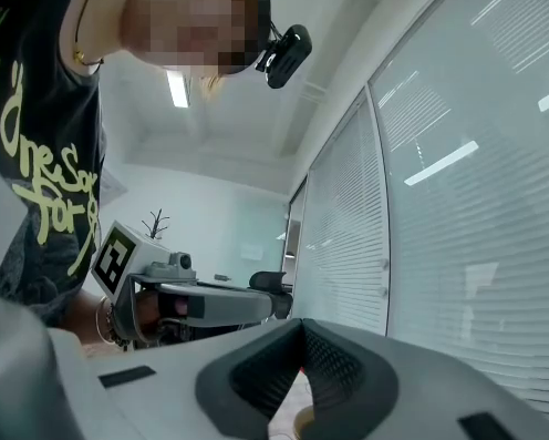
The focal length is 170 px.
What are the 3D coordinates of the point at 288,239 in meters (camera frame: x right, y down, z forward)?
(0.196, 0.286, 2.395)

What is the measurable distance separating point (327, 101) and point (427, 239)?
76.89 inches

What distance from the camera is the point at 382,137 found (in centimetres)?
64.7

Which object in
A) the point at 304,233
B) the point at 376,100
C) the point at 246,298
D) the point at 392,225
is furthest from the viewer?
the point at 304,233

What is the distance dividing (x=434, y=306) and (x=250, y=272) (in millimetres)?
2107

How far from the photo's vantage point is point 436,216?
337mm

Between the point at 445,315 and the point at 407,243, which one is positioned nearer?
the point at 445,315

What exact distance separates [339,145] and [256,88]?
1695mm

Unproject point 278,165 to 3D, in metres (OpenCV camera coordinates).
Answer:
(0.053, -0.940, 2.878)

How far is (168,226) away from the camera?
2.230 m

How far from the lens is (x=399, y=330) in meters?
0.351

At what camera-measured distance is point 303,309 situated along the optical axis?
1.115m

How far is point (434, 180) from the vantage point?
0.362m

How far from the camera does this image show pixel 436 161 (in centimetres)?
35.8

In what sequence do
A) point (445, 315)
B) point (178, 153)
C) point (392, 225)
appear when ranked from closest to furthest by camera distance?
point (445, 315) → point (392, 225) → point (178, 153)

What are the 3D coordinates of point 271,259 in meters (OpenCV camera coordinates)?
(-0.046, 0.551, 2.286)

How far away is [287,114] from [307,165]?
0.938m

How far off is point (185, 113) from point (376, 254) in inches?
117.95

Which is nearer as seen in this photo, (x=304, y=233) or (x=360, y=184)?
(x=360, y=184)

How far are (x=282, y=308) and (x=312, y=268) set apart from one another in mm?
352

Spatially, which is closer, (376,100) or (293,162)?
(376,100)

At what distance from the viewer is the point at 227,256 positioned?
221.4 centimetres

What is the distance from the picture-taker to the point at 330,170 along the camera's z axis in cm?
122.7
